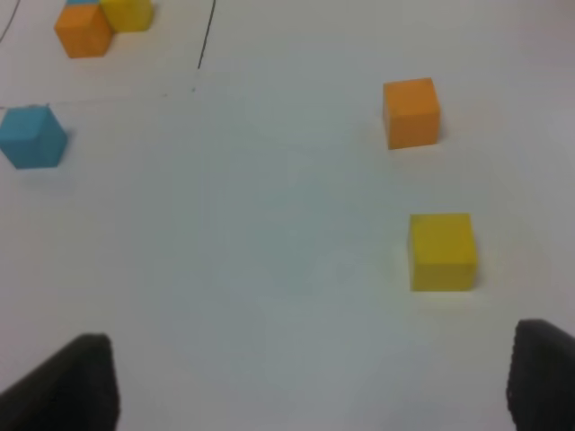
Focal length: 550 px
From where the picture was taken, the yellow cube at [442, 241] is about 346 mm away.
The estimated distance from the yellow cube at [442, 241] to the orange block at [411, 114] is 119 mm.
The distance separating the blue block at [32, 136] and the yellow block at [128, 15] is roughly 190 mm.
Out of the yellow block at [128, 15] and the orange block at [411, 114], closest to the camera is the orange block.
